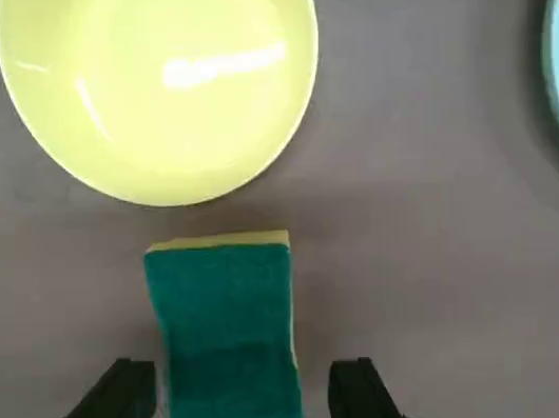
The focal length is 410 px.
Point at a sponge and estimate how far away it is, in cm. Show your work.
Position in the image: (224, 337)
Opposite edges: (164, 343), (293, 330)
Span in pixels = sqrt((293 - 164)**2 + (343 - 330)**2) = 130 px
Physical span ~ 6.2 cm
Distance from the camera = focal length * physical span / span in pixels = 410 * 6.2 / 130 = 19.6 cm
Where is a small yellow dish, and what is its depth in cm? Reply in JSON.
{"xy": [154, 82], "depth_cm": 19.0}
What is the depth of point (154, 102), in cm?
19.2
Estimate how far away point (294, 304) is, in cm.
22.2
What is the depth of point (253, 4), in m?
0.179
